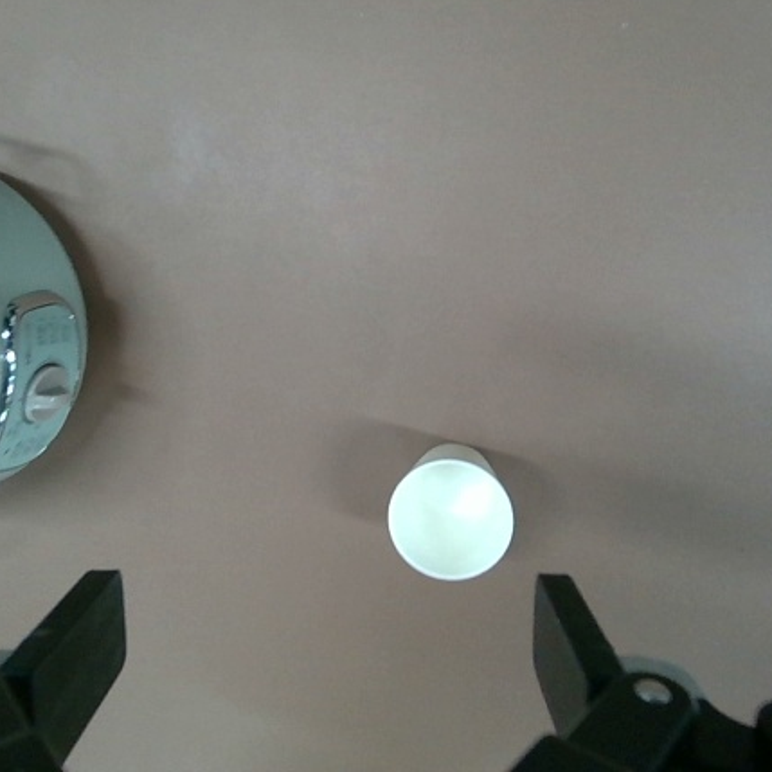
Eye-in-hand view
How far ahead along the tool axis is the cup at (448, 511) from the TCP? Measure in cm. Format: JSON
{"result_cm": 27.5}
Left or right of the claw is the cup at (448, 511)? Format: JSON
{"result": "right"}
